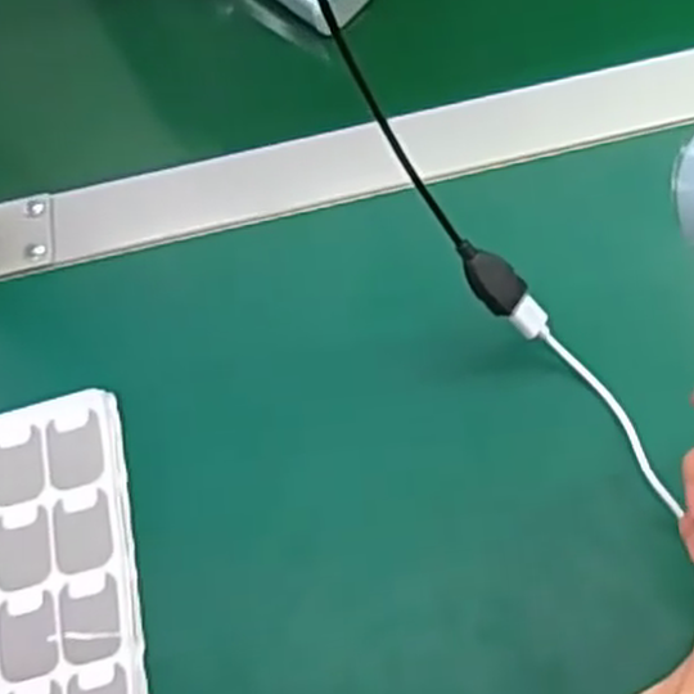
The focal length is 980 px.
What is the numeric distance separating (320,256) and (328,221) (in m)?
0.02

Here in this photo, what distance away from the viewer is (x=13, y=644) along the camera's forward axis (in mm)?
437

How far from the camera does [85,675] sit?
0.42m

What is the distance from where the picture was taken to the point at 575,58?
3.005 feet

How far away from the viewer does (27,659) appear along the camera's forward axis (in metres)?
0.43

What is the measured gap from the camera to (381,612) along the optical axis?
1.361 feet

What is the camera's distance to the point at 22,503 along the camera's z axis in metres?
0.46

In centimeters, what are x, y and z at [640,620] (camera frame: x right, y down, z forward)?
(11.8, 11.0, 38.0)

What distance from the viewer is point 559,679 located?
38.2 cm

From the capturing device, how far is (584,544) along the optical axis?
1.295 ft

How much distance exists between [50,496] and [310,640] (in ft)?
0.43

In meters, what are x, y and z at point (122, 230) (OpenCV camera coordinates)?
(-0.106, -0.058, 0.506)

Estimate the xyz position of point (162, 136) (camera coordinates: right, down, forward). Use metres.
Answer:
(-0.161, -0.193, 0.934)

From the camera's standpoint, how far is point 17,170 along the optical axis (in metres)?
1.31

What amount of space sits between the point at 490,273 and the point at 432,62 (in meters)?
0.56
